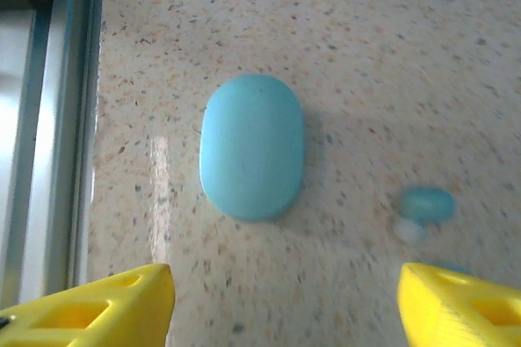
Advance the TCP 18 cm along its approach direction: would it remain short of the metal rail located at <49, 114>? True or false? false
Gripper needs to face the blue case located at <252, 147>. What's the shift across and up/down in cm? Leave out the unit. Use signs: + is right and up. [-1.2, 1.6]
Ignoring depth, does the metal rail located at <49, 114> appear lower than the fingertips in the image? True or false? false
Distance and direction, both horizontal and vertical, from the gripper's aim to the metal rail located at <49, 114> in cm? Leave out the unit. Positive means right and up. [-11.3, 1.6]
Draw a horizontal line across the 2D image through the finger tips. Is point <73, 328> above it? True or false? false
